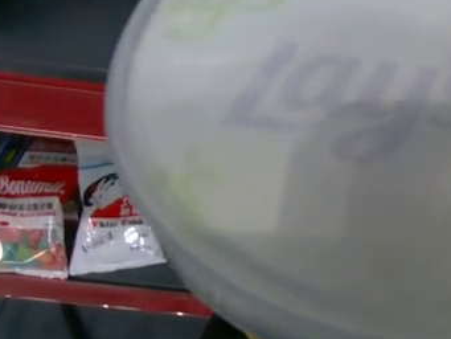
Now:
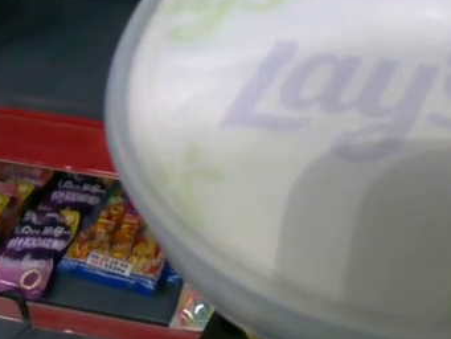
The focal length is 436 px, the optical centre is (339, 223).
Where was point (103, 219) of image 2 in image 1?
out of view
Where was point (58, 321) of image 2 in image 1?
out of view
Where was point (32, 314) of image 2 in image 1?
out of view
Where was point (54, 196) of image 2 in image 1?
out of view
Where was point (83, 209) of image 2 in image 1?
out of view
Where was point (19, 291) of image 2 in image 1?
out of view
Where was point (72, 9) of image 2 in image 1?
out of view
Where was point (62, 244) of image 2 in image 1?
out of view
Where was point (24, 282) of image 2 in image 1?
out of view
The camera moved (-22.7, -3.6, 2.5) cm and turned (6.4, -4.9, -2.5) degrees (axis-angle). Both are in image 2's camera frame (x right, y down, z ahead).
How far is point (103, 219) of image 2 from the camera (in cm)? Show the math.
In image 1: out of view, so can't triangulate
Depth ≈ 70.8 cm
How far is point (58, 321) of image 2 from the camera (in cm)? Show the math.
In image 1: out of view, so can't triangulate
Depth ≈ 67.2 cm
